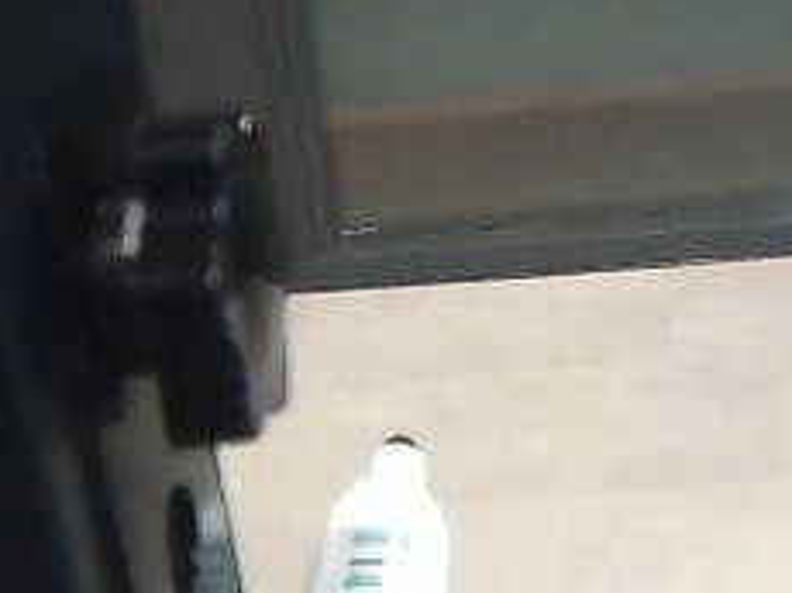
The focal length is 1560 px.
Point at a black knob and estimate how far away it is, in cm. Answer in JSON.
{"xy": [180, 249], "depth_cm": 10.0}
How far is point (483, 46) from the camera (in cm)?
208.5
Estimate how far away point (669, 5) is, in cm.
205.4
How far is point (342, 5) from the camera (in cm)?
207.0
